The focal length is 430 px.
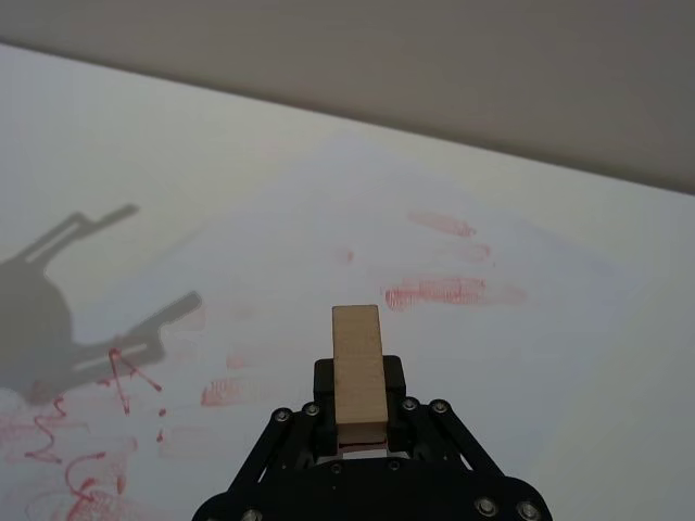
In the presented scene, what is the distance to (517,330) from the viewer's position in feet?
0.697

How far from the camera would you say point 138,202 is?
0.889 ft

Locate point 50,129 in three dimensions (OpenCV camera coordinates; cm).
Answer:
(-22.3, -9.9, 32.0)

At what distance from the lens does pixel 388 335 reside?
211 millimetres

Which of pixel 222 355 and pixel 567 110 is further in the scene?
pixel 567 110

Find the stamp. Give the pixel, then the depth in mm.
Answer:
[357,364], 160 mm

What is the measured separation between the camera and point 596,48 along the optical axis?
0.229 meters

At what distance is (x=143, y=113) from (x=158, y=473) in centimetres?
26.6

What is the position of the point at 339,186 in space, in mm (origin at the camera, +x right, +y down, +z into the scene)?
(-4, -48, 274)

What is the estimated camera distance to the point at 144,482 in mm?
172

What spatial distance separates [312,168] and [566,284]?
6.63 inches

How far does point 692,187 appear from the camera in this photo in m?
0.267

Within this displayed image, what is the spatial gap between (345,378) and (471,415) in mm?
68

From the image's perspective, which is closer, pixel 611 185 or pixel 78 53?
pixel 611 185

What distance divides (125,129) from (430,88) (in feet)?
0.735

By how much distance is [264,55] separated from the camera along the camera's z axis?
0.315 m

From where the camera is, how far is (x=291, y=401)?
0.190 meters
